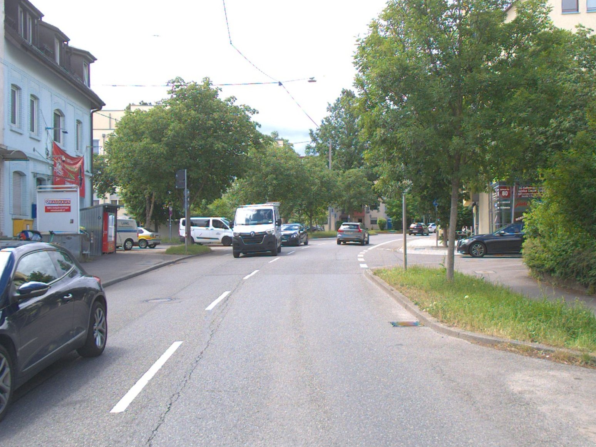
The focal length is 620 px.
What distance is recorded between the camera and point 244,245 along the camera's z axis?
28.0 m

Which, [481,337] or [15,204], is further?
[15,204]

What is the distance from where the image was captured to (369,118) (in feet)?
42.4

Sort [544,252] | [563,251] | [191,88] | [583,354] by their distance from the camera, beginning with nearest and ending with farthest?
1. [583,354]
2. [563,251]
3. [544,252]
4. [191,88]

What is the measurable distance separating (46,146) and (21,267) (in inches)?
819

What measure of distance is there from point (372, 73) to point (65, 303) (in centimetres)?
780

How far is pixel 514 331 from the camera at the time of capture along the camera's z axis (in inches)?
316

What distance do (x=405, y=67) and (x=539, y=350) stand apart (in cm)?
592

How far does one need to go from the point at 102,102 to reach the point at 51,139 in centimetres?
588

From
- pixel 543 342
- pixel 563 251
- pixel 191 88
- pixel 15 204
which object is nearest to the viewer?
pixel 543 342

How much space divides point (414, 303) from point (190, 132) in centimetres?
2593

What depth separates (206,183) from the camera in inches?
1513

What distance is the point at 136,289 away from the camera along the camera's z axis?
15287mm

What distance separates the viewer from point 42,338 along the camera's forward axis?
19.3 ft

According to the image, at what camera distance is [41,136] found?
82.4 ft

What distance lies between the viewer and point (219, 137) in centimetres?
3477

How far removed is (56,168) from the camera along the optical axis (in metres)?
26.7

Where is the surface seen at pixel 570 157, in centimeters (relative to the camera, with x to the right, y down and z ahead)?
(566, -130, 1287)

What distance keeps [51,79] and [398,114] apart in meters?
19.5

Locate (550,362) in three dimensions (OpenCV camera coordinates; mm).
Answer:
(2849, 1492, 6992)

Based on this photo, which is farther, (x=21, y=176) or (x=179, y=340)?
(x=21, y=176)

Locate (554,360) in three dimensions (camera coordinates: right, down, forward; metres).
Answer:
(2.92, 1.48, 7.07)
